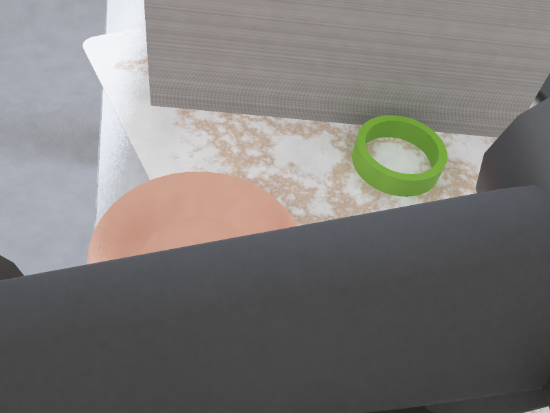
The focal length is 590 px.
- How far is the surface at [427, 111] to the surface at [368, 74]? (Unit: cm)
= 8.5
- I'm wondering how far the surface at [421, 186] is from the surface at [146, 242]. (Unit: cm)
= 26.8
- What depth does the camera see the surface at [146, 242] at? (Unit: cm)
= 50.8
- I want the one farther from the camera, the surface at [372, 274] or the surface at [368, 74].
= surface at [368, 74]
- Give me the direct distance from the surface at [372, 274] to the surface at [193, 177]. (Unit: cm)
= 34.8
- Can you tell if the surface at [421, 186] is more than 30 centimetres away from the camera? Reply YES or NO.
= YES.
